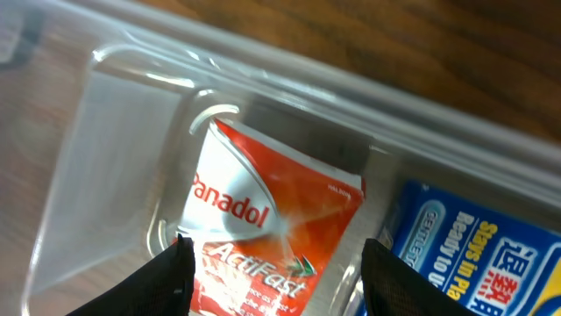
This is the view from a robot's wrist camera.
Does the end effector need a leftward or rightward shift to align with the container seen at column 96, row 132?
That's left.

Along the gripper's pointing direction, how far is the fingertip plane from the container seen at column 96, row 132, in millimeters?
The container seen at column 96, row 132 is 35 mm ahead.

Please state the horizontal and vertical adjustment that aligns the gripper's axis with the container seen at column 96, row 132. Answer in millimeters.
Move 73 mm left and 33 mm up.

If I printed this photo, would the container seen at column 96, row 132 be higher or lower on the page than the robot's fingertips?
In the photo, the container seen at column 96, row 132 appears higher than the robot's fingertips.

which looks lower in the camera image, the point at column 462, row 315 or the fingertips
The point at column 462, row 315 is lower in the camera image.

